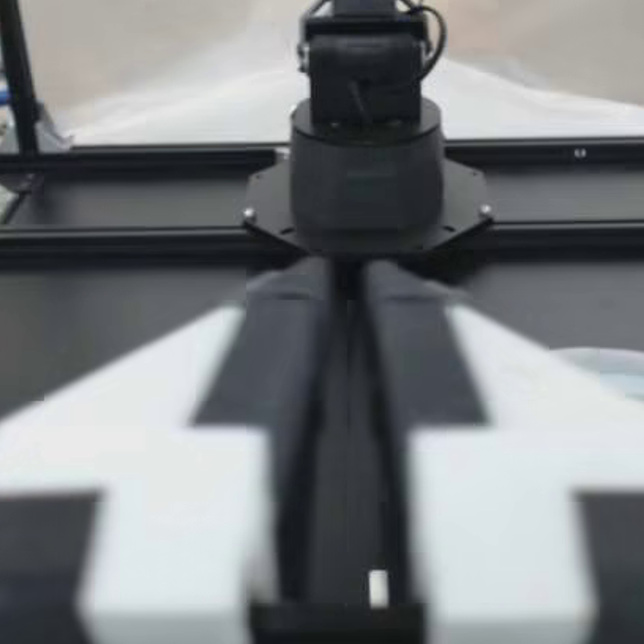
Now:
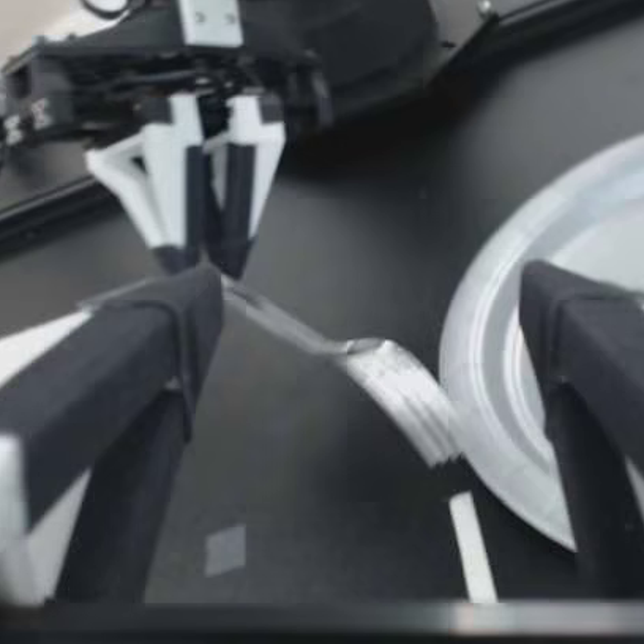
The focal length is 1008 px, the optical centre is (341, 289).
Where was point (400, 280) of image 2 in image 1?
[367, 394]
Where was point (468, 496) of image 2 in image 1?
[389, 569]
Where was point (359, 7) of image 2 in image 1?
[393, 174]
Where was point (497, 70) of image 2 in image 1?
[481, 262]
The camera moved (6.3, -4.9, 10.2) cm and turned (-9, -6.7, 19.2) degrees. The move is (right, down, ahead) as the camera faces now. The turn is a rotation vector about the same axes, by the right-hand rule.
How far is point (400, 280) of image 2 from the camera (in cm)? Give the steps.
Same point in image 1: (367, 394)
Lens distortion: small
Corrected for the turn = (367, 394) rotated by (9, 6.7, -19.2) degrees = (491, 204)
Parallax in x = 491 − 400 = 91 px
Pixels from centre = 491 − 341 = 150 px
Depth = (focal length × move right − pixels from centre × move ahead) / parallax = (1008 × 6.3 − 150 × 10.2) / 91 = (6350.4 − 1530) / 91 = 4820.4 / 91 = 53.0 cm
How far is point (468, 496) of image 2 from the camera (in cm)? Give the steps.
Same point in image 1: (389, 569)
Lens distortion: small
Corrected for the turn = (389, 569) rotated by (9, 6.7, -19.2) degrees = (566, 360)
Parallax in y = 360 − 496 = -136 px
Pixels from centre = 360 − 289 = 71 px
Depth = (focal length × move down − pixels from centre × move ahead) / parallax = (1008 × (-4.9) − 71 × 10.2) / (-136) = (-4939.2 − 724.2) / (-136) = -5663.4 / (-136) = 41.6 cm
